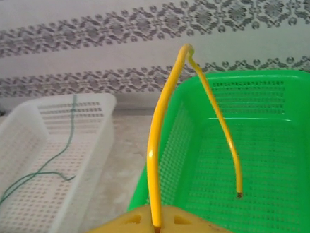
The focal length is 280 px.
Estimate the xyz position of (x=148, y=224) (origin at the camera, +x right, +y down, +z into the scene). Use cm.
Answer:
(-0.2, 3.0, 7.7)

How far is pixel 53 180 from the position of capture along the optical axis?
57.6cm

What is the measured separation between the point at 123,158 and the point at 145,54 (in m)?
0.223

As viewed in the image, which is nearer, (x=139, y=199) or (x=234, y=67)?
(x=139, y=199)

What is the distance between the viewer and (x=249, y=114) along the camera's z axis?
1.804 feet

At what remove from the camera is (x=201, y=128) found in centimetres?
56.6

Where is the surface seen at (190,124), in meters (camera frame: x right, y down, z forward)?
(0.069, 0.014, 0.544)

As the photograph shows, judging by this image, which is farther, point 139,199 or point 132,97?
point 132,97

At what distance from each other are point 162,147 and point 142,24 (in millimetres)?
253

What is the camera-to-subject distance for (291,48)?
0.496 metres

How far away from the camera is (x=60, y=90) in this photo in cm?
75.3

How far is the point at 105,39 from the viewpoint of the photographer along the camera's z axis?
1.953 ft

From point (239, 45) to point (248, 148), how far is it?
19.2 centimetres

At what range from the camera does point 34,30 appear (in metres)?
0.632

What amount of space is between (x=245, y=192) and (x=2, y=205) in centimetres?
46.8

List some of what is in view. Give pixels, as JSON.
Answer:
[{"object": "yellow cable", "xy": [155, 149]}]

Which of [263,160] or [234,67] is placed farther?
[234,67]

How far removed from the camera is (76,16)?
57.6 centimetres
